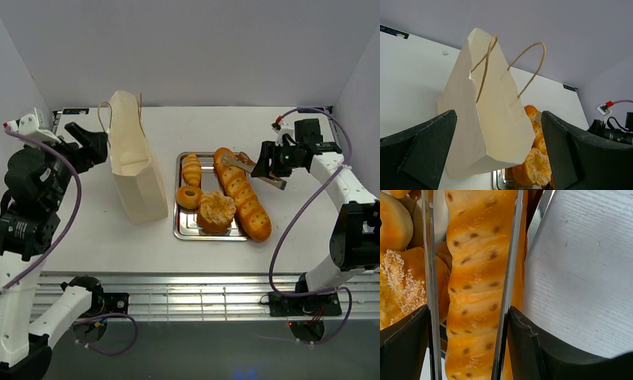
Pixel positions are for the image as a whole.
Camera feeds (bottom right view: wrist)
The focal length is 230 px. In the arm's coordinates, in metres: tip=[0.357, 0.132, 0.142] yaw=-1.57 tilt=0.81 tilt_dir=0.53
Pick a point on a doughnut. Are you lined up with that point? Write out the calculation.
Doughnut: pixel (380, 220)
Spot straight below the gripper: (513, 284)
Error right in the image ≈ -0.194 m
Error up in the image ≈ 0.066 m
Image right, in the arm's axes = (cos(yaw), sin(yaw)) = (cos(-1.57), sin(-1.57)) = (0.001, -1.000)
Image up, in the arm's axes = (-sin(yaw), cos(yaw)) = (1.000, 0.001)
Move = error right × image right + error up × image up = -0.194 × (0.001, -1.000) + 0.066 × (1.000, 0.001) = (0.066, 0.194) m
Target = tip + move = (0.357, 0.132) + (0.066, 0.194) = (0.423, 0.326) m
Length of the move = √(0.066² + 0.194²) = 0.205 m
Lined up (within 0.02 m)? 0.205 ≥ 0.02, so no
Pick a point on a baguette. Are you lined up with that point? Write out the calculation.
Baguette: pixel (478, 258)
Spot straight below the gripper: (513, 284)
Error right in the image ≈ -0.031 m
Error up in the image ≈ 0.026 m
Image right, in the arm's axes = (cos(yaw), sin(yaw)) = (cos(-1.57), sin(-1.57)) = (0.001, -1.000)
Image up, in the arm's axes = (-sin(yaw), cos(yaw)) = (1.000, 0.001)
Move = error right × image right + error up × image up = -0.031 × (0.001, -1.000) + 0.026 × (1.000, 0.001) = (0.026, 0.031) m
Target = tip + move = (0.357, 0.132) + (0.026, 0.031) = (0.383, 0.163) m
Length of the move = √(0.026² + 0.031²) = 0.040 m
Lined up (within 0.02 m)? 0.040 ≥ 0.02, so no
